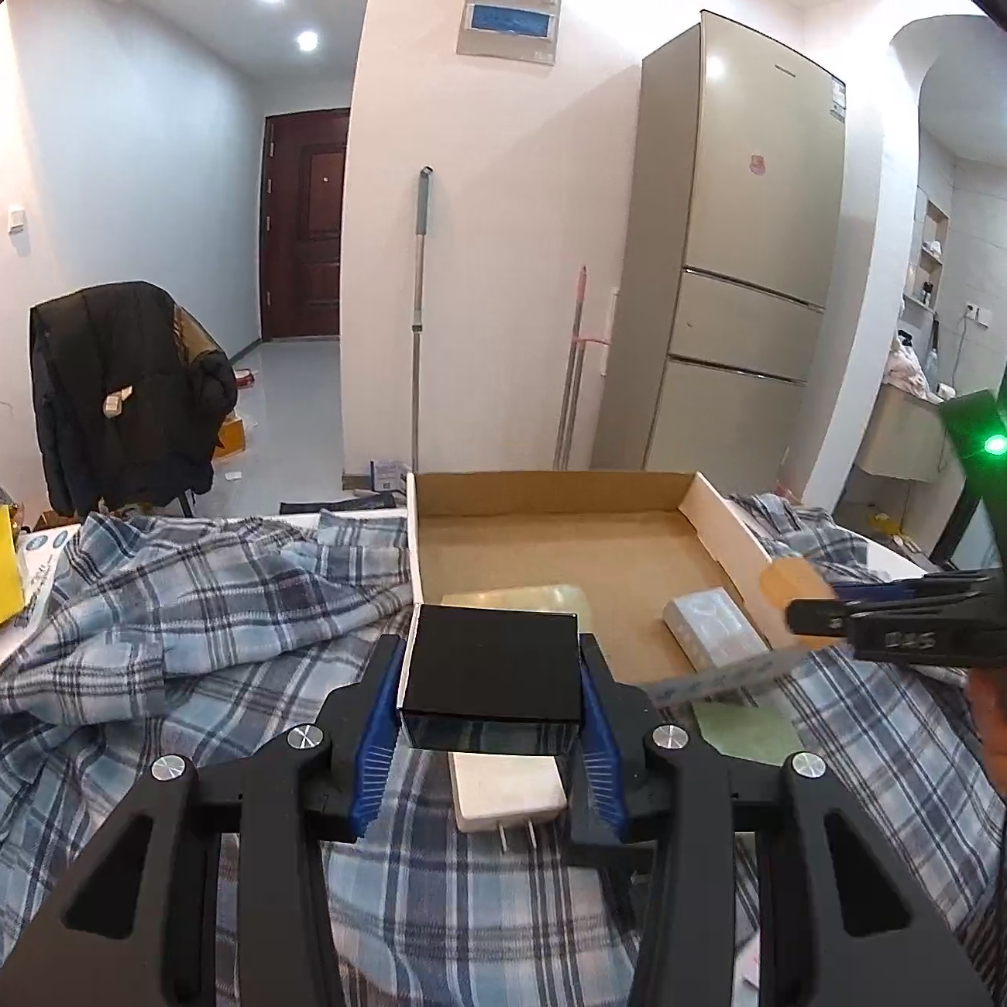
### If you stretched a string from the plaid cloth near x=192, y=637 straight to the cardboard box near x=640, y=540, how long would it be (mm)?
316

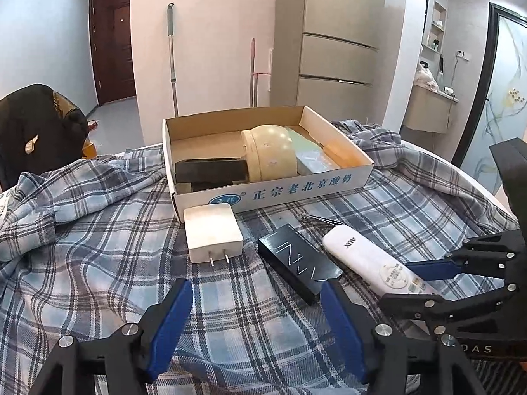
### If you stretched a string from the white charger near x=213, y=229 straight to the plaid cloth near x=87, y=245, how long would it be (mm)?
131

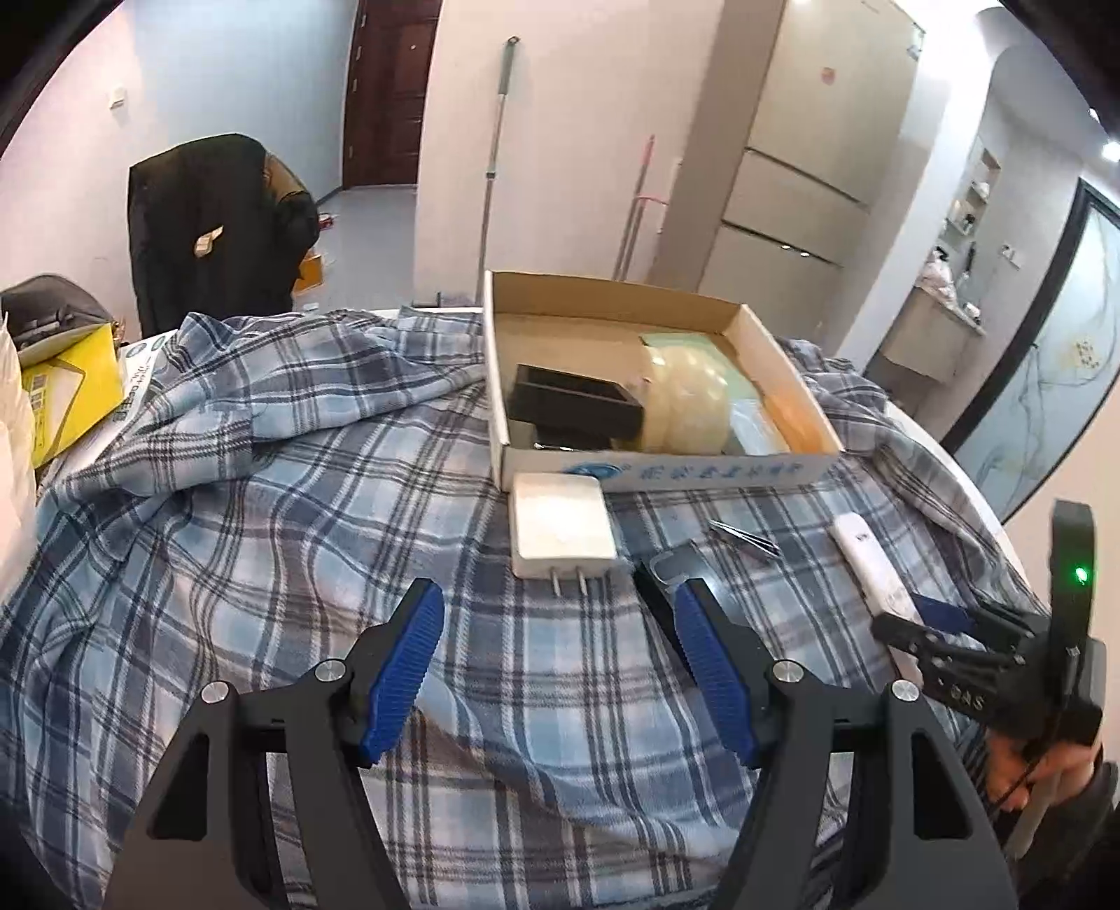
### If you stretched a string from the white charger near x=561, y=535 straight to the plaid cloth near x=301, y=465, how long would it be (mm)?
154

